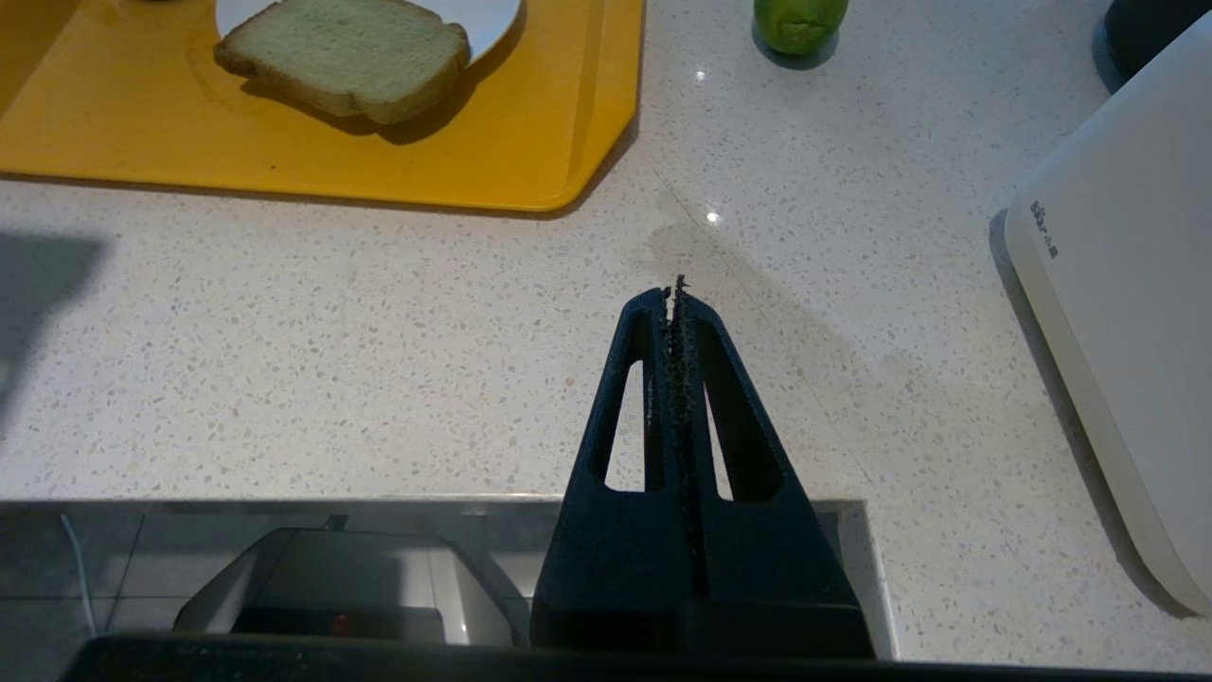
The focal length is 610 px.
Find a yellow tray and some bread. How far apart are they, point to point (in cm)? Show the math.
Yellow tray: at (124, 110), depth ≈ 38.4 cm
Bread: at (367, 58), depth ≈ 37.3 cm
Difference across the image ≈ 16.1 cm
Depth difference = 38.4 - 37.3 = 1.1 cm
Distance = √(difference across the image² + depth difference²) = √(16.1² + 1.1²) = 16.1 cm
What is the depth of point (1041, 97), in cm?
42.8
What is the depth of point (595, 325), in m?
0.335
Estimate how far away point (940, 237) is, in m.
0.372
